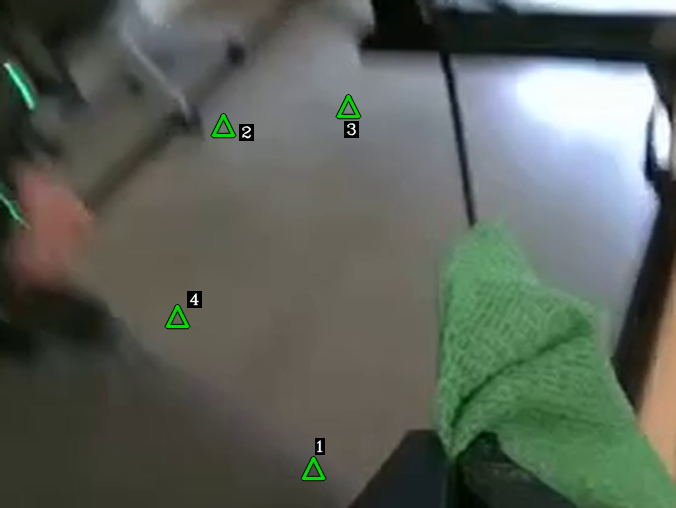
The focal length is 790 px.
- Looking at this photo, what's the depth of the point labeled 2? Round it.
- about 2.2m
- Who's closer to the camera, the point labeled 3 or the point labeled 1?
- the point labeled 1
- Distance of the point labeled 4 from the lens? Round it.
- about 1.6m
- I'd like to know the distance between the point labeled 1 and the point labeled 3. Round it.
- about 1.7m
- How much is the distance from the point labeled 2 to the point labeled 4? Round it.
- about 0.7m
